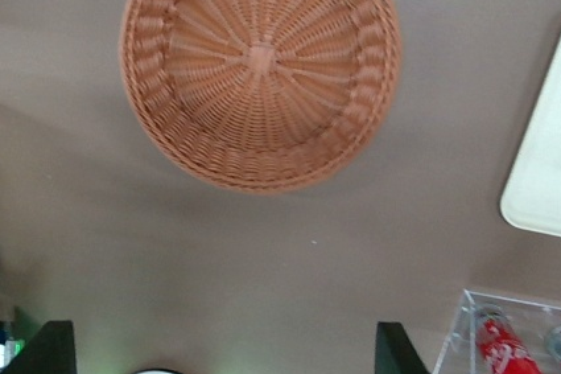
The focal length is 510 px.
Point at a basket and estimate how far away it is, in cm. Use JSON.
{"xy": [259, 38], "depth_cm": 57.3}
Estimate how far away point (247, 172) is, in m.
0.59
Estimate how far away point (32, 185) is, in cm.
66.6
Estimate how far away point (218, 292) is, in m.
0.69
